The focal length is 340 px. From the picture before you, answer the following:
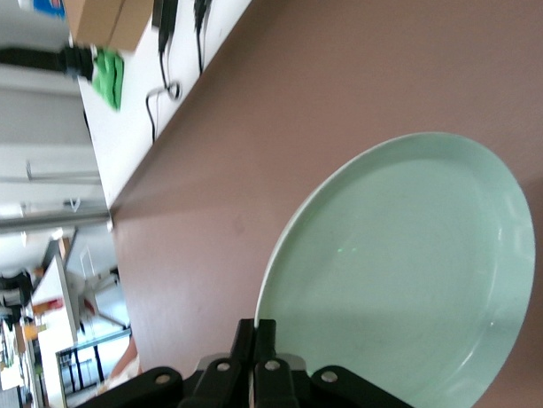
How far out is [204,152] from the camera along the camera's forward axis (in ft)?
2.093

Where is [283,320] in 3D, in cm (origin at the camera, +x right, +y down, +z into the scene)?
(0.6, 5.4, 15.8)

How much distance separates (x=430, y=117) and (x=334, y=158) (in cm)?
12.0

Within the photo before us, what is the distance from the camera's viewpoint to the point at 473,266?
182 mm

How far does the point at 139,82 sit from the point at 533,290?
0.838 meters

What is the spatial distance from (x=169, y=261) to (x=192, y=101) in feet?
1.212

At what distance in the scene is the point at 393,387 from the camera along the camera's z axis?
182 mm

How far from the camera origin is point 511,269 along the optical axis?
0.183m

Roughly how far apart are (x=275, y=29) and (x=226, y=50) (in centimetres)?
11.7

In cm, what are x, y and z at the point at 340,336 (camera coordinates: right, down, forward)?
(3.4, 6.6, 16.9)

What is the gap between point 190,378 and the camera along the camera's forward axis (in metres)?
0.119

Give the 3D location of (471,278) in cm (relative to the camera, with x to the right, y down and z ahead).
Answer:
(10.9, 4.0, 18.3)

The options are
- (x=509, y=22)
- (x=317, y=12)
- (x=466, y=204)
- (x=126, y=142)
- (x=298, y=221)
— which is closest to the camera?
(x=298, y=221)

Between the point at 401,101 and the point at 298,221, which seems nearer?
the point at 298,221

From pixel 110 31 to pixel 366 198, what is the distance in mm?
799

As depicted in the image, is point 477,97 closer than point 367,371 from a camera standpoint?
No

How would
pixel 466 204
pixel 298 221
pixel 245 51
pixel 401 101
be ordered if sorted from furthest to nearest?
pixel 245 51 > pixel 401 101 > pixel 466 204 > pixel 298 221

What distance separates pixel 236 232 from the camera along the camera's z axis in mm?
585

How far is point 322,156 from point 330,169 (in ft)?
0.066

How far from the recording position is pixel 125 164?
94.8cm

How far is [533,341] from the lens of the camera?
0.276 metres

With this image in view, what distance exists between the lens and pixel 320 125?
1.400 ft

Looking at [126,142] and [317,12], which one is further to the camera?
[126,142]
